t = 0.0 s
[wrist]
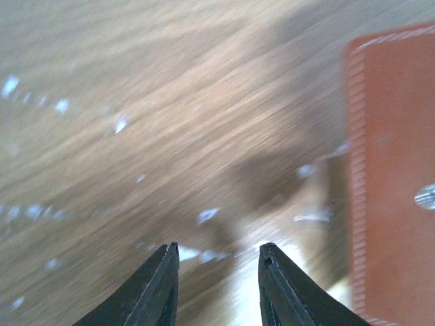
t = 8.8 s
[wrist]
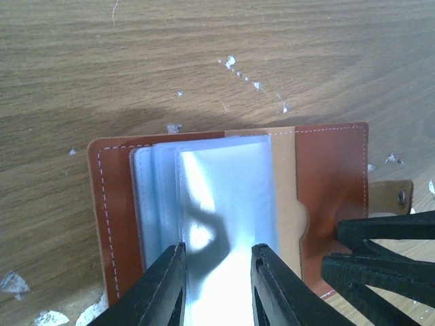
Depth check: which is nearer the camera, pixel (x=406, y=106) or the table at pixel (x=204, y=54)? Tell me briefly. The table at pixel (x=204, y=54), it seems.
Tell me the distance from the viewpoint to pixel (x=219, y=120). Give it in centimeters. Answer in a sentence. It's about 12.8 centimeters away.
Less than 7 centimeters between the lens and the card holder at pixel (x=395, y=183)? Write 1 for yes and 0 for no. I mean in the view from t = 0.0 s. 0
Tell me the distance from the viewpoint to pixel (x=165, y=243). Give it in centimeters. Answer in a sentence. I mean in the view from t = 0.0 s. It's about 10.2 centimeters away.
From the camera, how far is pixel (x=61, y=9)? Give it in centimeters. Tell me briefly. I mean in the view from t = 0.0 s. Around 10.1 centimeters.
